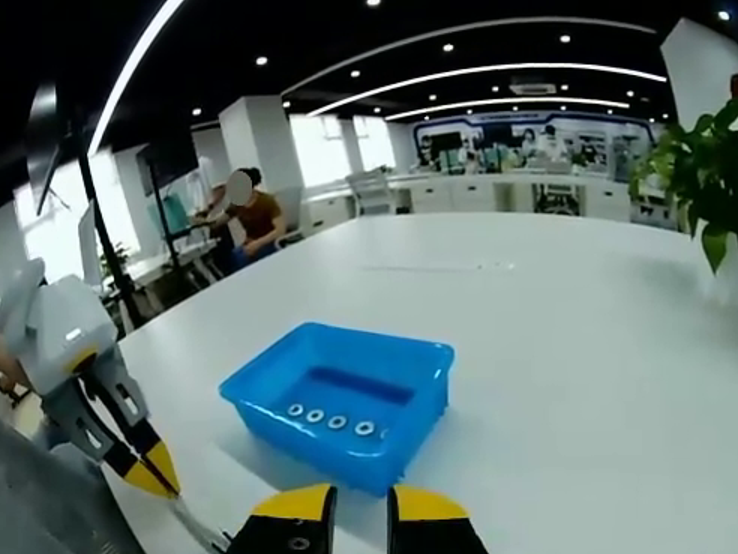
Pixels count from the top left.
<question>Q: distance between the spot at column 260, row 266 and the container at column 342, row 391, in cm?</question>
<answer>66.3</answer>
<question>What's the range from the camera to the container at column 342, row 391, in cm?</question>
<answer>28.3</answer>
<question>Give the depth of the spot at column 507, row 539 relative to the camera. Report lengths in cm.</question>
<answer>12.1</answer>
